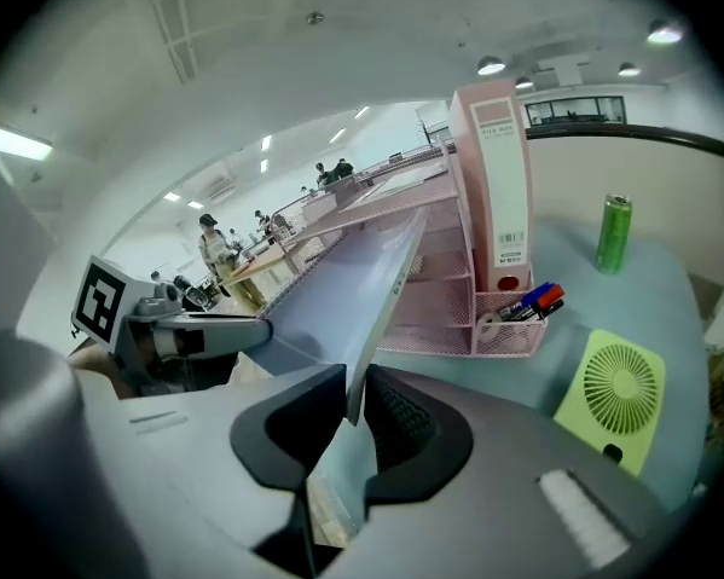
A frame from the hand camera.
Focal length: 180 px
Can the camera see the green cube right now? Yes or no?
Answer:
no
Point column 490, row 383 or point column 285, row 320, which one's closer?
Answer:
point column 285, row 320
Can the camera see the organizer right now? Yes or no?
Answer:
yes
